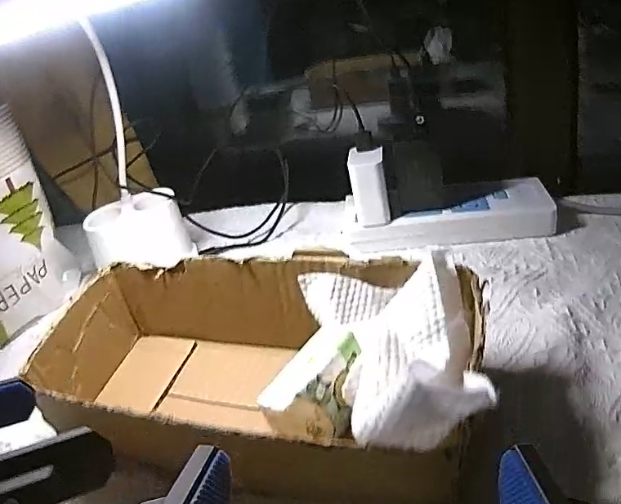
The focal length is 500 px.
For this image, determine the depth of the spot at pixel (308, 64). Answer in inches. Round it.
Somewhere near 19 in.
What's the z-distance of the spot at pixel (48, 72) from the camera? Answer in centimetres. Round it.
The spot at pixel (48, 72) sits about 48 cm away.
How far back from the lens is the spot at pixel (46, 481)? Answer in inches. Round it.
The depth is 4 in.
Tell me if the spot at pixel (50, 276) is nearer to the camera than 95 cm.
yes
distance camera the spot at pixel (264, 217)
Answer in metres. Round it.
I'd say 0.52 m.
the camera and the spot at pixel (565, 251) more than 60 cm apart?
no
